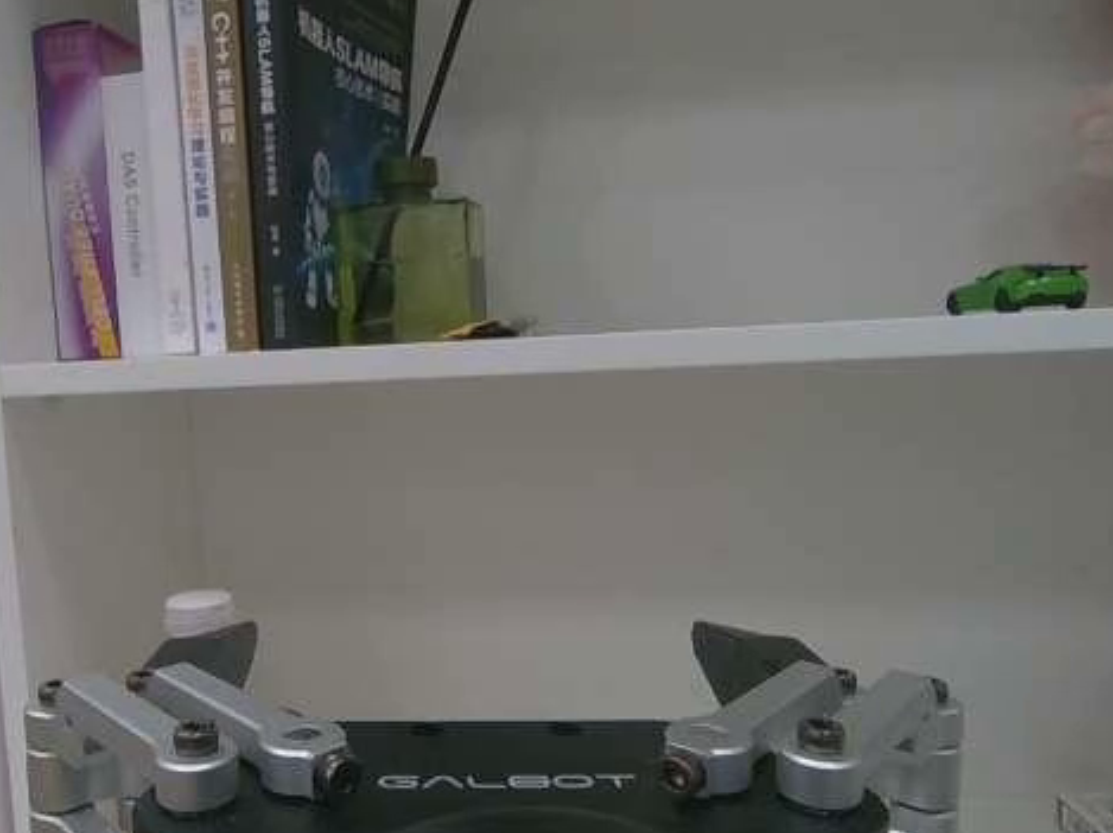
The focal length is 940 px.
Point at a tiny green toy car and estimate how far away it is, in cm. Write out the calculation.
Position in the image: (1028, 283)
Endpoints: (949, 292), (1088, 283)
Size in the image = √((1088 − 949)² + (292 − 283)²) = 139 px
Physical size ≈ 6.8 cm
Distance = focal length × physical size / size in the image = 940 × 6.8 / 139 = 46.0 cm
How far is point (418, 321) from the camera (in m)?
0.59
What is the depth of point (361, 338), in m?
0.60
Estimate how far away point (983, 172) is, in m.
0.63
